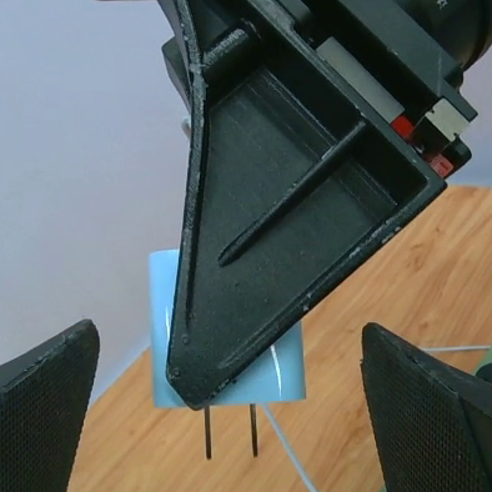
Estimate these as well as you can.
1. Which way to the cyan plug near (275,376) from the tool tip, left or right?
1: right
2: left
1
